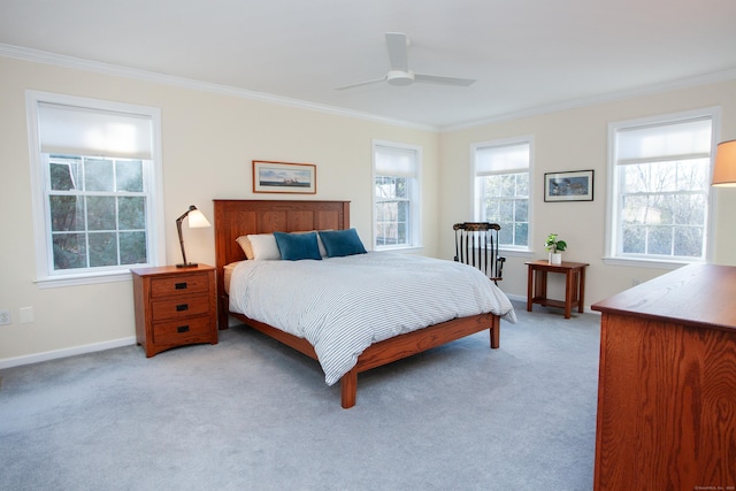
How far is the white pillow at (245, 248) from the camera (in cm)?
424.2
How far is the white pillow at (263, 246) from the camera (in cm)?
414.5
